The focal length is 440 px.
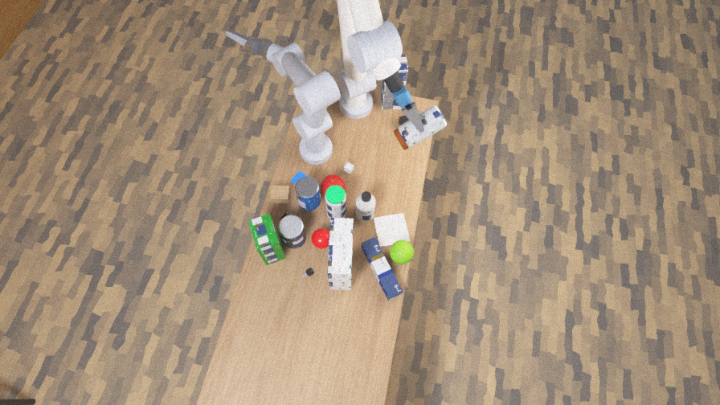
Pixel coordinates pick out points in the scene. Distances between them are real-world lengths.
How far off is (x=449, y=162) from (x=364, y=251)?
1.389 m

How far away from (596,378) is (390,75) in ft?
6.264

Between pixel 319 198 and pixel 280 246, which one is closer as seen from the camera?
pixel 280 246

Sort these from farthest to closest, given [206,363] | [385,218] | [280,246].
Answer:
[206,363], [385,218], [280,246]

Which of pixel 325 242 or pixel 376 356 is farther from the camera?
pixel 325 242

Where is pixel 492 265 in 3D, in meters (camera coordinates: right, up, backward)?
(0.708, -0.338, -2.348)

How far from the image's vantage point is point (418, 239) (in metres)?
2.398

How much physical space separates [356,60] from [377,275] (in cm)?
62.1

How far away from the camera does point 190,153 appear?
8.445 ft

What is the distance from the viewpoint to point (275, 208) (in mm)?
1436

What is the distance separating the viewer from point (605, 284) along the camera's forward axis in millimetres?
2323

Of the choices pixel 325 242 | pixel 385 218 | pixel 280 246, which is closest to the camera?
pixel 280 246

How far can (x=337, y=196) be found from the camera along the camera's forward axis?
1.295 metres

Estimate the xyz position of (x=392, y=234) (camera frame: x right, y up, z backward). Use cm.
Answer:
(10.4, -10.2, -140.7)

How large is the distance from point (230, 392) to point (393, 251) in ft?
1.990

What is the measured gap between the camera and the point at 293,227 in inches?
51.00

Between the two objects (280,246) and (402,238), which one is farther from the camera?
(402,238)

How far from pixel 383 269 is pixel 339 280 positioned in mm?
166

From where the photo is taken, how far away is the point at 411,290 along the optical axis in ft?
7.492

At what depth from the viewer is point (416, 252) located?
7.764ft

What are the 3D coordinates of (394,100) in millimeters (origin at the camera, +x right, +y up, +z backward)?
(121, 361, -1557)

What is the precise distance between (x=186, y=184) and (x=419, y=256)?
136.7 cm

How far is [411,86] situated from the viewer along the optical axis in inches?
110.69
